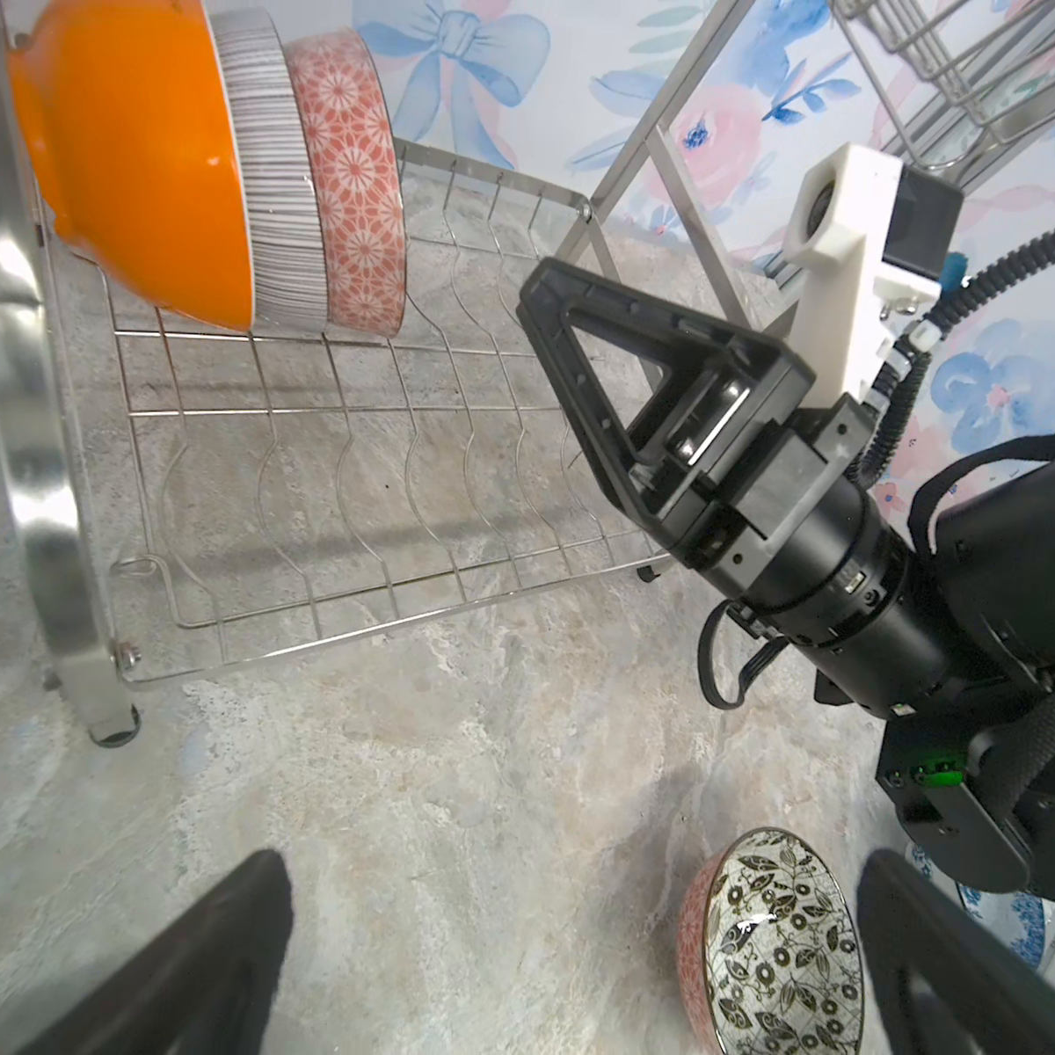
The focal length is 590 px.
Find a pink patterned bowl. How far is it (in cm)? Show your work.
Location: (339, 93)
Endpoints: (315, 191), (398, 177)
Apparent size = sqrt((398 - 315)^2 + (191 - 177)^2) = 84 px
True size: about 3.2 cm
Distance = focal length * true size / apparent size = 590 * 3.2 / 84 = 22.5 cm
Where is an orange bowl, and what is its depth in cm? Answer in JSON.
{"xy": [122, 112], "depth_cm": 18.7}
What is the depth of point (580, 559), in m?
0.401
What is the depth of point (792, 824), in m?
0.418
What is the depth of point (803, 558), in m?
0.201
